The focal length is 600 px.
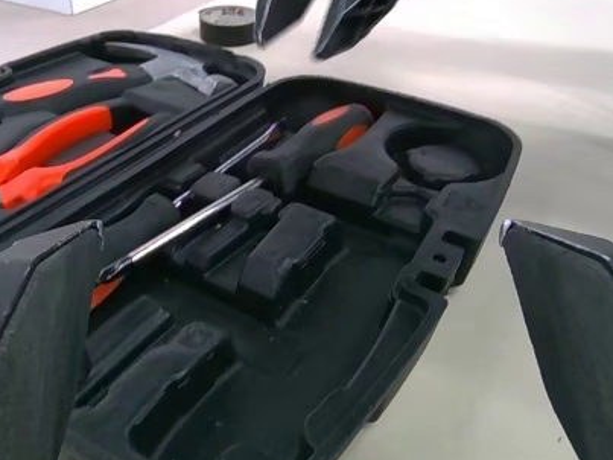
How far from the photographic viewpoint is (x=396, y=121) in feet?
1.039

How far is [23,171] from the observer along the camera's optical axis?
0.868 feet

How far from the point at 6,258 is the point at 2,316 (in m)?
0.014

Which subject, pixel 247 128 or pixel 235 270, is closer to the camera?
pixel 235 270

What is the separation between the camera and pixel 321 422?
16.4cm

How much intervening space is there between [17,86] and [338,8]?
0.648 ft

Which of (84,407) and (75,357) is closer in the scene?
(75,357)

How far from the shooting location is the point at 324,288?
232mm

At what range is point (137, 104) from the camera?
0.324 m

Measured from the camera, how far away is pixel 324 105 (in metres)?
0.342

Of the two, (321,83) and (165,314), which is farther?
(321,83)

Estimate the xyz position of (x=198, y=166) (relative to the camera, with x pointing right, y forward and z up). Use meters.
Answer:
(-0.049, 0.270, 0.029)

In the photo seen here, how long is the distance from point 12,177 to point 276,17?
5.56 inches

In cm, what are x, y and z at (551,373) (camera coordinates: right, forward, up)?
(3.5, 9.1, -2.1)

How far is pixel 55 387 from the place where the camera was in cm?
7.7

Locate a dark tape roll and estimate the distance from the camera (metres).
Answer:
(224,25), 0.464 metres

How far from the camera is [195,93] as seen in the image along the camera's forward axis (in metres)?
0.335

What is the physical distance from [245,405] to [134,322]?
0.050 m
